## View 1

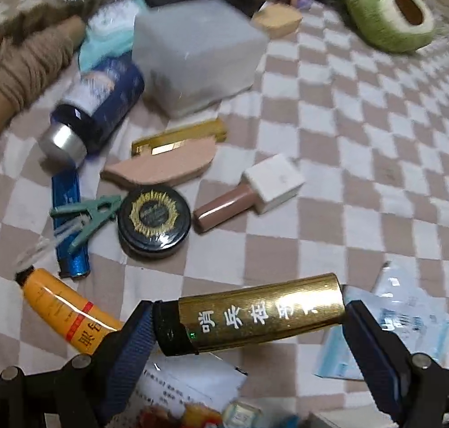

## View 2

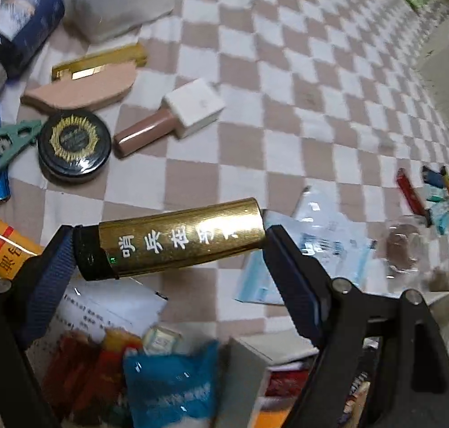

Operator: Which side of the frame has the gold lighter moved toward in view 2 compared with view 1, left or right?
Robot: left
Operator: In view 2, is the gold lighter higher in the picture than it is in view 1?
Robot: yes
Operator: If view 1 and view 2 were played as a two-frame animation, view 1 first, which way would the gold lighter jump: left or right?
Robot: left
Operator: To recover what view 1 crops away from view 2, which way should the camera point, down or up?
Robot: down
